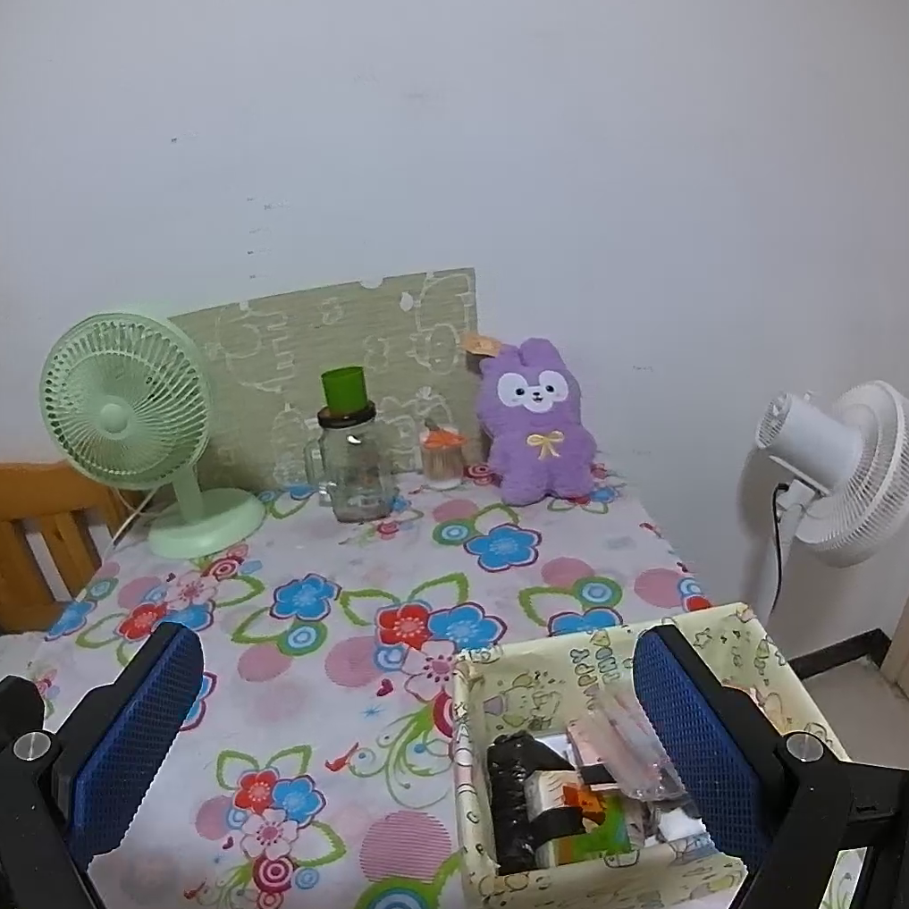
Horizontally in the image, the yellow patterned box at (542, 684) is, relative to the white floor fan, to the left.
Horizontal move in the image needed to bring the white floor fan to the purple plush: left.
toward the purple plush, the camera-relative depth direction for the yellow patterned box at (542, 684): farther
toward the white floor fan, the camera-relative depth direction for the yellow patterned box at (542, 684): farther
